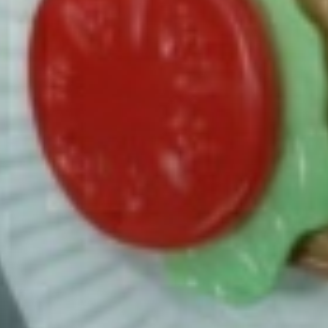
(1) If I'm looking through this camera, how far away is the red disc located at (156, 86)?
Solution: The red disc located at (156, 86) sits about 5.6 in away.
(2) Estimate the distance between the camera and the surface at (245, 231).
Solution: The surface at (245, 231) sits about 5.5 in away.
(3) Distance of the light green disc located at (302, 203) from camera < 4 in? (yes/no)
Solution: No.
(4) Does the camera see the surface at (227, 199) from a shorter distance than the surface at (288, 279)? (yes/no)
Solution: Yes.
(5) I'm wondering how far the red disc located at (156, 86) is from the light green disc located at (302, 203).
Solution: approx 1.5 in
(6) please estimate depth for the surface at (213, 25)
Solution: 5.2 in.
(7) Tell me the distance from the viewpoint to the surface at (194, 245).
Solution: 5.7 in or so.
